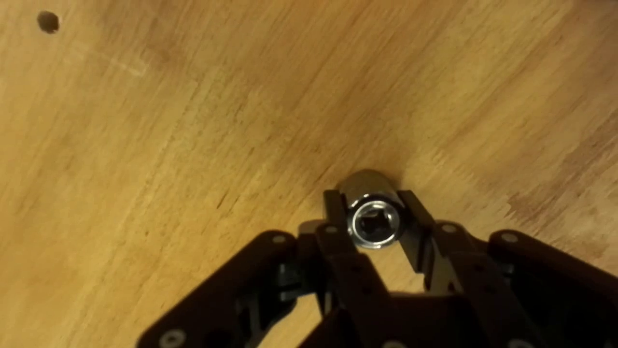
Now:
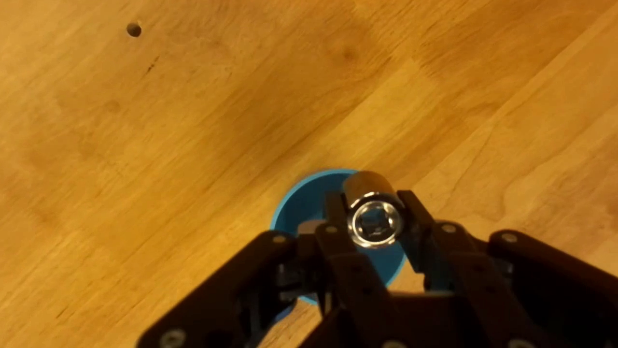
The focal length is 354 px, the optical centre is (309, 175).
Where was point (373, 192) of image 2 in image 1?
moved
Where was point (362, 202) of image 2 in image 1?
moved
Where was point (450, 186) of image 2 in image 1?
out of view
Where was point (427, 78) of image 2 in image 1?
out of view
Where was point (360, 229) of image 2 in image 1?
moved
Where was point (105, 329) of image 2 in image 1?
[283, 221]
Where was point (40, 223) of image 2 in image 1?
[157, 69]
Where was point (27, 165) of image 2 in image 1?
out of view
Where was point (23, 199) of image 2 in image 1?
[124, 35]
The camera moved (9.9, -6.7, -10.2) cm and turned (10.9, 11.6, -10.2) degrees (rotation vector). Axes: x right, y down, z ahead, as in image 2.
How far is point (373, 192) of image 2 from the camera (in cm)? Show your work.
In image 1: it moved, so can't triangulate
Estimated depth ~ 15.8 cm
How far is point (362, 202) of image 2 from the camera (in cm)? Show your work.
In image 1: it moved, so can't triangulate
Estimated depth ~ 15.6 cm
